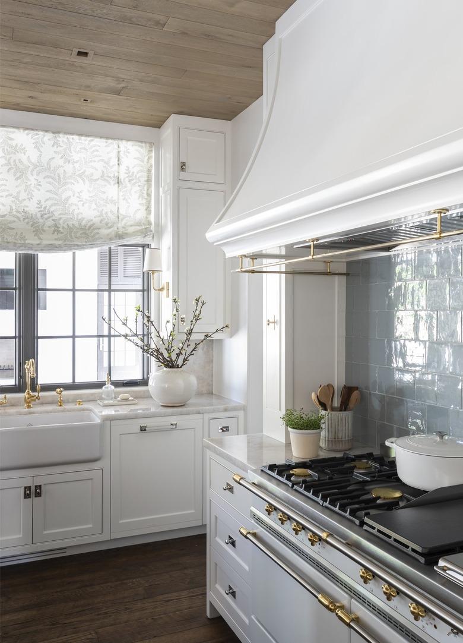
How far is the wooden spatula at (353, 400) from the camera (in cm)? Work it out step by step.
Endpoints: (358, 390), (350, 410)
Physical size ≈ 9.6 cm
Apparent size = sqrt((358 - 350)^2 + (410 - 390)^2) = 22 px
Focal length ≈ 550 px
Distance from the camera = focal length * physical size / apparent size = 550 * 9.6 / 22 = 240.0 cm
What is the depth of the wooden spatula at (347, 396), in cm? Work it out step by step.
Endpoints: (344, 384), (344, 411)
Physical size ≈ 11.6 cm
Apparent size = 411 - 384 = 27 px
Distance from the camera = focal length * physical size / apparent size = 550 * 11.6 / 27 = 236.3 cm
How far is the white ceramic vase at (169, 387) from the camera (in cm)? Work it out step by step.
Endpoints: (148, 387), (196, 387)
Physical size ≈ 31.8 cm
Apparent size = 196 - 148 = 48 px
Distance from the camera = focal length * physical size / apparent size = 550 * 31.8 / 48 = 364.4 cm
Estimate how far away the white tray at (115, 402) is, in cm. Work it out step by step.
Endpoints: (97, 403), (137, 400)
Physical size ≈ 27.0 cm
Apparent size = sqrt((137 - 97)^2 + (403 - 400)^2) = 40 px
Distance from the camera = focal length * physical size / apparent size = 550 * 27.0 / 40 = 371.2 cm
